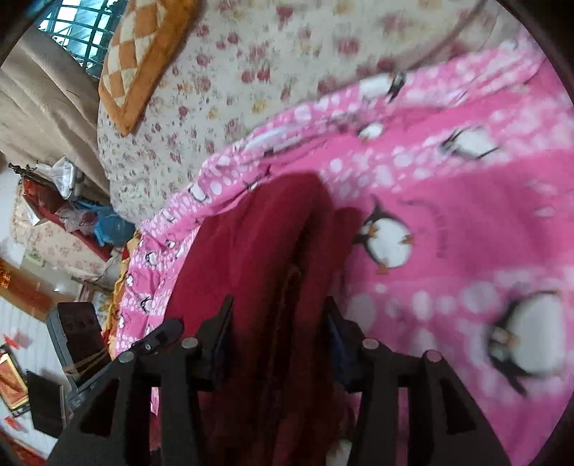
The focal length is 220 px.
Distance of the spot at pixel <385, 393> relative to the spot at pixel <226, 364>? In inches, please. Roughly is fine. Looks like 3 inches.
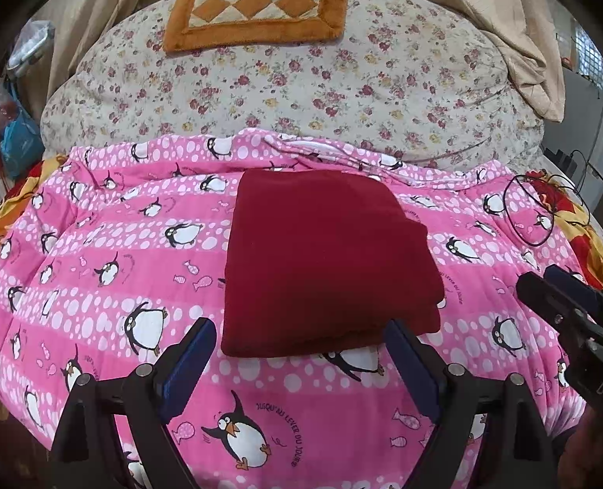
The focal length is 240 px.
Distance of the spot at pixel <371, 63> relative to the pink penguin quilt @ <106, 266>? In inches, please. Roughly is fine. Looks like 23 inches.
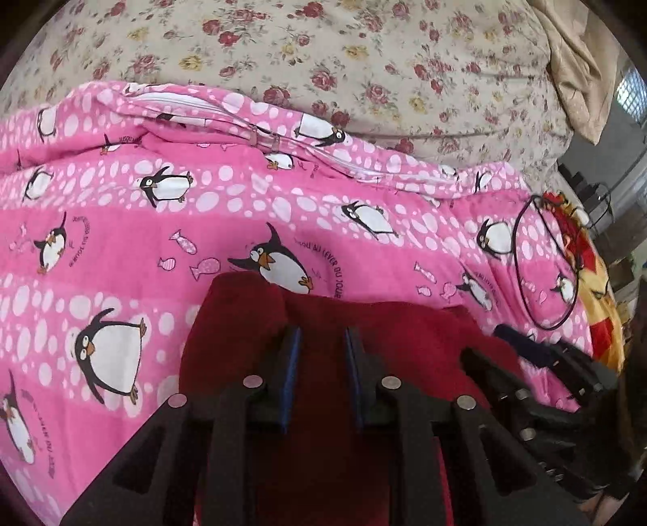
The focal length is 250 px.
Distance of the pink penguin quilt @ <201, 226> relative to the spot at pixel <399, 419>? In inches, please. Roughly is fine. Looks like 6 inches.
